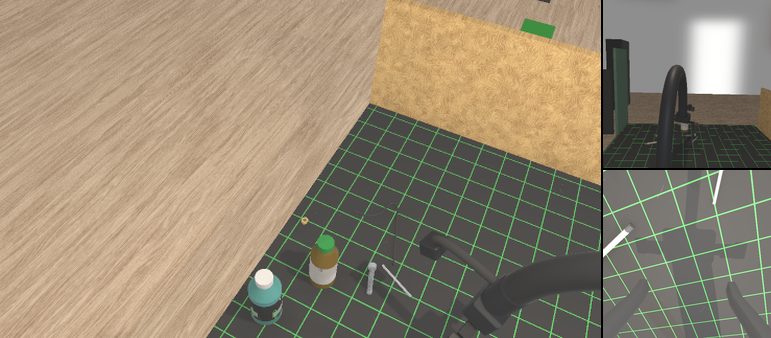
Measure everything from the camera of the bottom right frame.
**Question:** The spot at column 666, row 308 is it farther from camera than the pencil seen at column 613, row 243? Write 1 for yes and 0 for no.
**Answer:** 1

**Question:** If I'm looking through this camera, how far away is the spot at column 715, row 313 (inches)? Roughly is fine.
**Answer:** About 10 inches from the camera.

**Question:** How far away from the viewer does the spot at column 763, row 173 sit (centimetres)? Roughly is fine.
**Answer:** It's about 14 centimetres away.

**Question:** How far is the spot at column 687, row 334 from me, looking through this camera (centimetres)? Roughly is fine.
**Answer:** The depth is 28 centimetres.

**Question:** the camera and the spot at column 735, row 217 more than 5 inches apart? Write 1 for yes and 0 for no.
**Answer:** 1

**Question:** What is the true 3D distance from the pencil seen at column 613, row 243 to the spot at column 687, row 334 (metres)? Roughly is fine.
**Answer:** My estimate is 0.28 metres.

